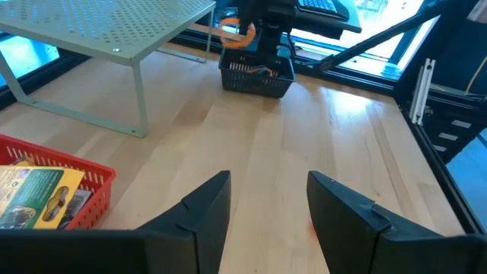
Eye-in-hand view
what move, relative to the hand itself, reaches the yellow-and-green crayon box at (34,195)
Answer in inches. The fingertips need to go 7.9 inches left, 2.7 inches down and 3.6 inches forward.
